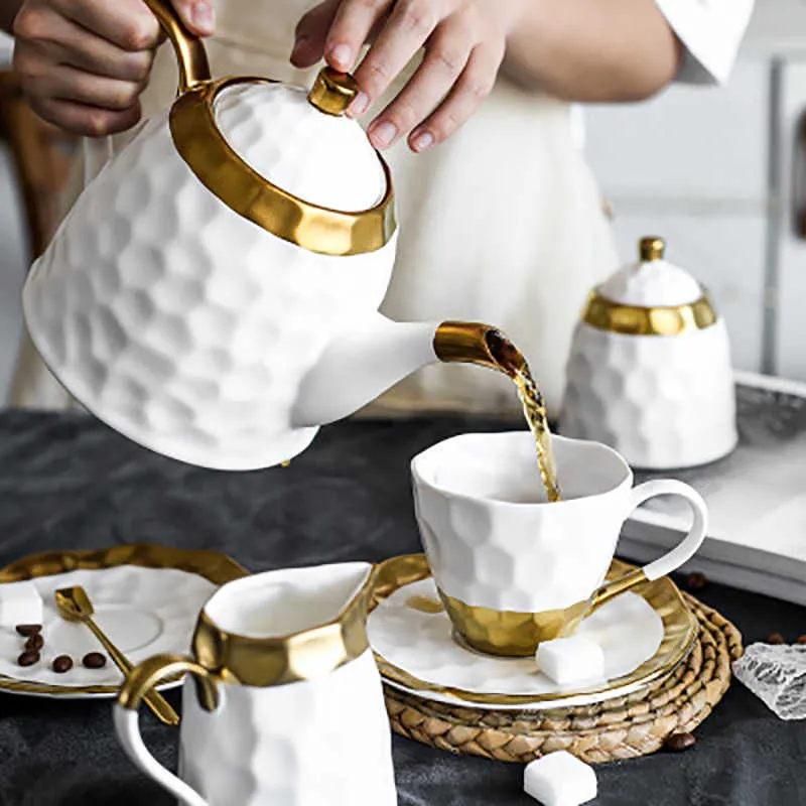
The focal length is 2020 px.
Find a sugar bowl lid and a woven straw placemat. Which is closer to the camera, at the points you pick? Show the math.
Sugar bowl lid: pixel (650, 297), depth ~ 113.1 cm
Woven straw placemat: pixel (586, 720), depth ~ 86.1 cm
Comparison: 86.1 < 113.1
Closer: woven straw placemat
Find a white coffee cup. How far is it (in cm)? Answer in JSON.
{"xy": [530, 536], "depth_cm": 87.7}
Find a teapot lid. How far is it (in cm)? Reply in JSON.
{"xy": [304, 140], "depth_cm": 84.2}
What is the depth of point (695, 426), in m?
1.132
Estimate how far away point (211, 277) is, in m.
0.834
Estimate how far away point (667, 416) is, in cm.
113.0
